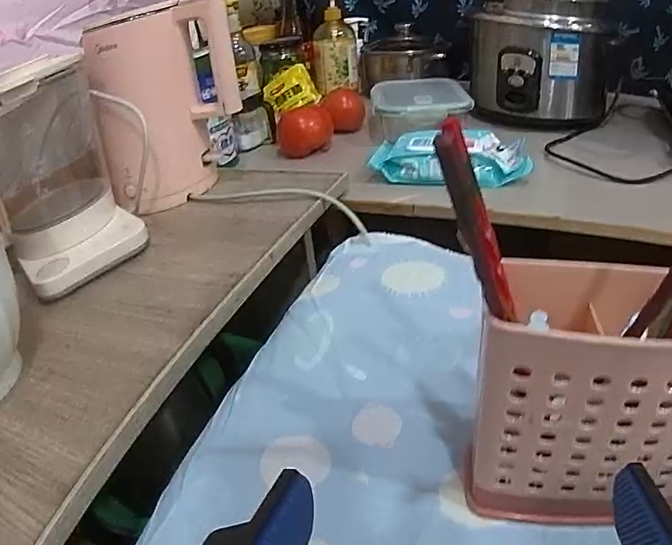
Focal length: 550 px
From the viewpoint of this photo, the point at [448, 21] is 108.6 cm away.
Measured point to point, the point at [26, 208] and the point at [404, 292] are 40.9 cm apart.
From where the picture was taken, the point at [26, 208] is about 50.9 cm away.
